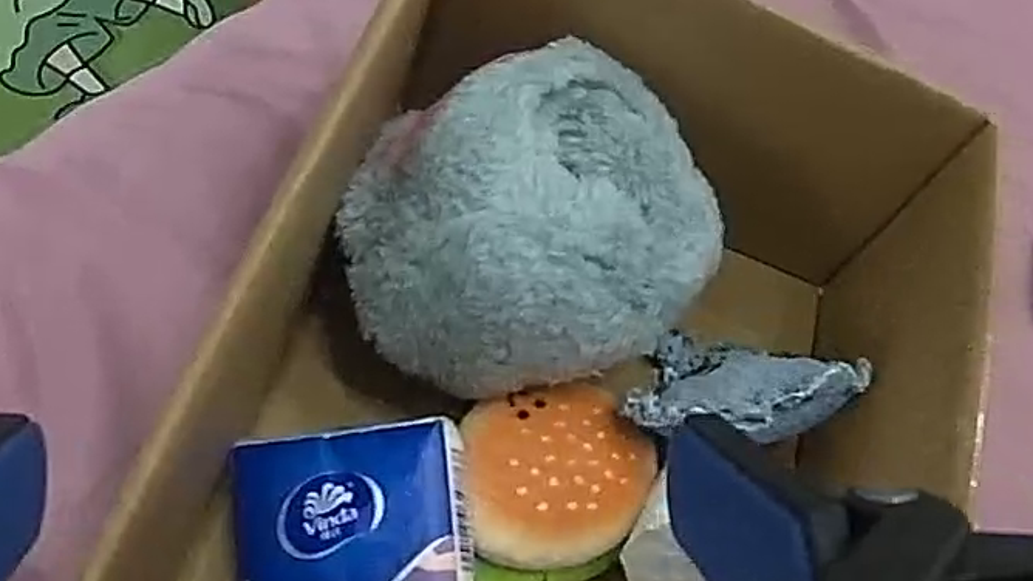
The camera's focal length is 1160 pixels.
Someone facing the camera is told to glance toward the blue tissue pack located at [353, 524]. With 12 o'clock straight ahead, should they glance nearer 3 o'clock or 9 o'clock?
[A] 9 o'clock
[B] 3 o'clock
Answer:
B
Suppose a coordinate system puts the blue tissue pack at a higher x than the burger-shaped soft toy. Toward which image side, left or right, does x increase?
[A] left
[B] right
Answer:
A
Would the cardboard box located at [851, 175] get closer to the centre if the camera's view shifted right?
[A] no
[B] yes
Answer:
B
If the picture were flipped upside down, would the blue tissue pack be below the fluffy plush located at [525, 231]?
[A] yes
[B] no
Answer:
B
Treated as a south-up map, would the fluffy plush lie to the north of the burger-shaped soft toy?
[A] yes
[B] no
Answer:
B
